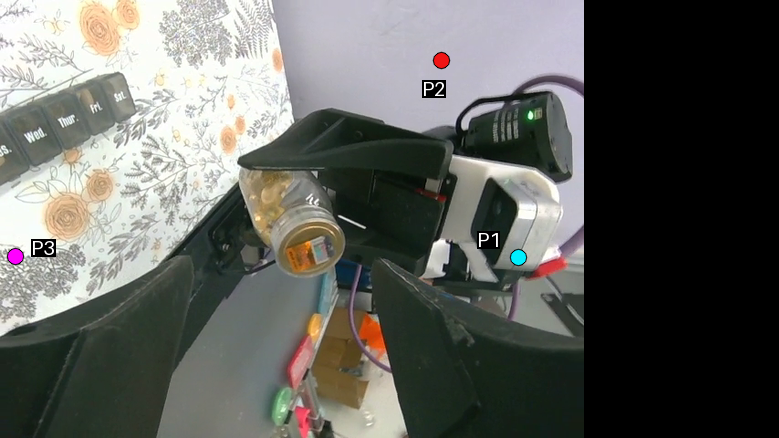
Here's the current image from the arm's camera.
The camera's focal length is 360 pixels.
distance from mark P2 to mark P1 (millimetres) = 517
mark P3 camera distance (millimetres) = 271
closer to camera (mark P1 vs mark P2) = mark P1
